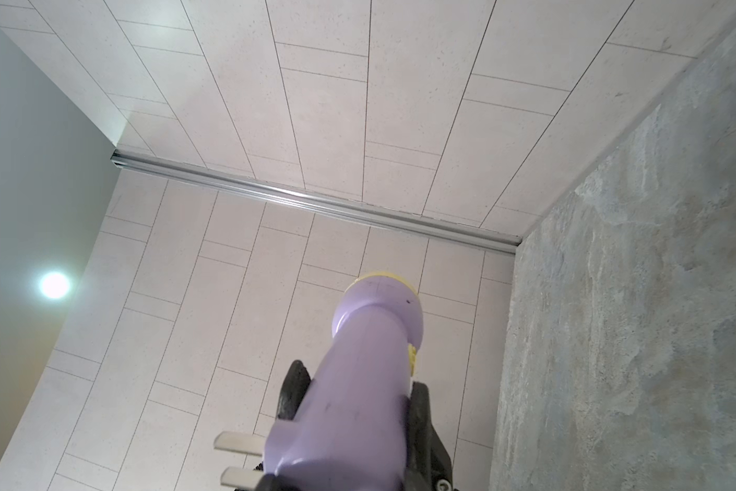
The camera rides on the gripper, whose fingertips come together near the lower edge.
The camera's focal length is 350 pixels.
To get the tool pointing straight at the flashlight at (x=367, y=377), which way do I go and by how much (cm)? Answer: 1.0 centimetres right, 0.6 centimetres up
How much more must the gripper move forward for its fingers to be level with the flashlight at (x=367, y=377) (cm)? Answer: 3.5 centimetres
